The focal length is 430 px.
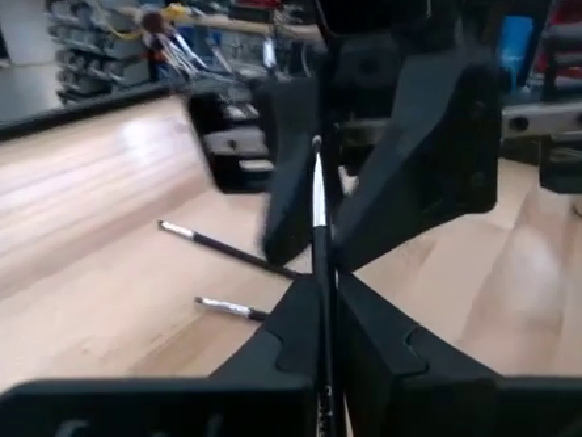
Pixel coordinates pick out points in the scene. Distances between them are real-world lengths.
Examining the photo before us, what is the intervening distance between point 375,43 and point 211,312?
178mm

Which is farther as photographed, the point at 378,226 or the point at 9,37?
the point at 9,37

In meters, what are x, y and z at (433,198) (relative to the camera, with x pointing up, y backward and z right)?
(0.007, -0.145, 0.049)

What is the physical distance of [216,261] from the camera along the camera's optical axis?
0.30m

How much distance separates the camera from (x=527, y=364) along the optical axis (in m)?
0.23

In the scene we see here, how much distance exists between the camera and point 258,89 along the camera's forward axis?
0.546ft

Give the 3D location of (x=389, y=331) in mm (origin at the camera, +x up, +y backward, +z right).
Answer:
(-19, -73, 17)

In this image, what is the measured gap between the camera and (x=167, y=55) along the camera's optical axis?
509 millimetres

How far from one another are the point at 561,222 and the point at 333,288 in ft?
1.16

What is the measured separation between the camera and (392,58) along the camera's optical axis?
0.530 ft

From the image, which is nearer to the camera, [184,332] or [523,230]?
[184,332]

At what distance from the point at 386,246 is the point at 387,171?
23 mm

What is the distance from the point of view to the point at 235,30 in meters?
2.07

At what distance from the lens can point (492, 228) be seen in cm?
35.7

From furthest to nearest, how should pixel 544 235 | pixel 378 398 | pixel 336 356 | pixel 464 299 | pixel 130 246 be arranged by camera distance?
pixel 544 235, pixel 130 246, pixel 464 299, pixel 336 356, pixel 378 398

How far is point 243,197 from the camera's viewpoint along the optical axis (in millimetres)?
391

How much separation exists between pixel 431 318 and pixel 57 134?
48.4 centimetres

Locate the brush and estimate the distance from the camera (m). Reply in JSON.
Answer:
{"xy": [317, 232], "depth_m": 0.112}
